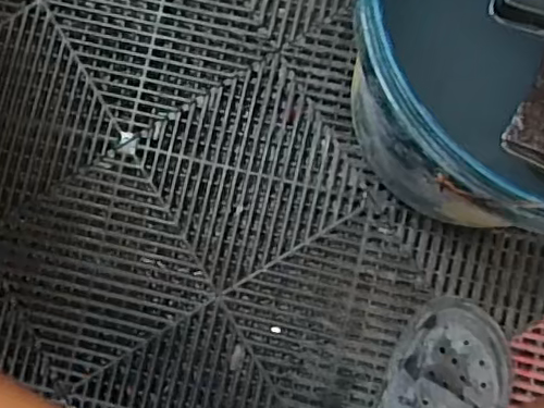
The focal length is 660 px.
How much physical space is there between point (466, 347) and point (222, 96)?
1.225ft

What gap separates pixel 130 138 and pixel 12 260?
0.628ft

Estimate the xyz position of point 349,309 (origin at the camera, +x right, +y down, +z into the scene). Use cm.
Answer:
(8.5, 11.5, 72.0)

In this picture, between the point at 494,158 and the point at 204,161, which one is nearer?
the point at 494,158

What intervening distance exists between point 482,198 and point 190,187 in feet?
1.249

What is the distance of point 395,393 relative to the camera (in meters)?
0.653

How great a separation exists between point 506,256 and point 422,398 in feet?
0.643

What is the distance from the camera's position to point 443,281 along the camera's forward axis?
725mm

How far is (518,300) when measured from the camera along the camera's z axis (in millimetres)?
725

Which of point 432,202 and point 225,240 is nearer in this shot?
point 432,202

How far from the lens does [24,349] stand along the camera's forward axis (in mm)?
713

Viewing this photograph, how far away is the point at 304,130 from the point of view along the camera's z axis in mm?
742

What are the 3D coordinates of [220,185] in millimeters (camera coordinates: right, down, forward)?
(-58, -21, 733)

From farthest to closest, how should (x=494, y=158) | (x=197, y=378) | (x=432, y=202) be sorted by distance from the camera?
(x=197, y=378)
(x=432, y=202)
(x=494, y=158)

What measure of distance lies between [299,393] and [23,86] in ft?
1.534

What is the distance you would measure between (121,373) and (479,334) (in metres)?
0.378

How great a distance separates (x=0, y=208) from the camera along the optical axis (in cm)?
73.1

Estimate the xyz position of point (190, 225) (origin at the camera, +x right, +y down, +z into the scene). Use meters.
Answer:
(-0.091, 0.024, 0.728)

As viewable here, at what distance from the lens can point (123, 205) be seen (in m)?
0.731

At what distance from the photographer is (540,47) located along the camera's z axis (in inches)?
18.50

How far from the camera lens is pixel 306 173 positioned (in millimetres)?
738

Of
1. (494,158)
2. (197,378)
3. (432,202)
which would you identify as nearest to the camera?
(494,158)

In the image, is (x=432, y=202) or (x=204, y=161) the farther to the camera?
(x=204, y=161)
